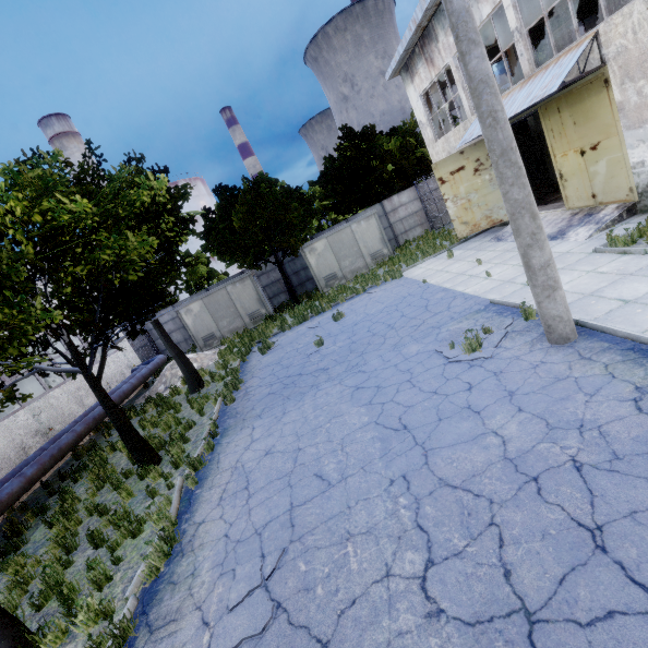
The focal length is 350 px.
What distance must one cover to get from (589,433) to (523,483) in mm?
1148

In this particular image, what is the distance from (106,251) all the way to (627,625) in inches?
384

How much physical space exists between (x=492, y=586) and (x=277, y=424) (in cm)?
602

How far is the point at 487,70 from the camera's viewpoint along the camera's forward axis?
17.6 feet

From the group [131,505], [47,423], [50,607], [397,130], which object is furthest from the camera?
[397,130]

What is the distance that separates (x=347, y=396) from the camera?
847cm

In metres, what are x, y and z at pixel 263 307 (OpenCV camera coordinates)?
(-4.00, -1.13, 23.12)

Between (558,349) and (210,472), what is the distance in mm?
7730

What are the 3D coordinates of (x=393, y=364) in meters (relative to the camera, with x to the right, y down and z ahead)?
(1.77, 1.04, 8.92)

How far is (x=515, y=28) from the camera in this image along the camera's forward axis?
38.8 ft

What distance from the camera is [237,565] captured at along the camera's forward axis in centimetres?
513

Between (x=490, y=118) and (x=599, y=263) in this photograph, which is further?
(x=599, y=263)

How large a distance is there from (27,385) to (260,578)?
2587cm

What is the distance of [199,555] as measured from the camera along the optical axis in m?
5.74

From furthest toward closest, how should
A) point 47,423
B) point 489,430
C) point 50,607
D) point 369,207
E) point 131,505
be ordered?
point 369,207, point 47,423, point 131,505, point 50,607, point 489,430

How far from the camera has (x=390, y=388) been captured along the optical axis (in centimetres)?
788

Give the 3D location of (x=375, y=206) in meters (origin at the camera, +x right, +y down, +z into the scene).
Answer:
(3.89, -8.79, 26.06)

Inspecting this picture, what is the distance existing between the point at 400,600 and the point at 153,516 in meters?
5.27

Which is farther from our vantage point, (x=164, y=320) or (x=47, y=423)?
(x=164, y=320)

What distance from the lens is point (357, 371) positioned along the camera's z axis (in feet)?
31.4

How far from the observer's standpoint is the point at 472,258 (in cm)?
1481

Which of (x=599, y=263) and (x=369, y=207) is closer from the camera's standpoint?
(x=599, y=263)

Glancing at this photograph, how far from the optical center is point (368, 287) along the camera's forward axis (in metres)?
18.5
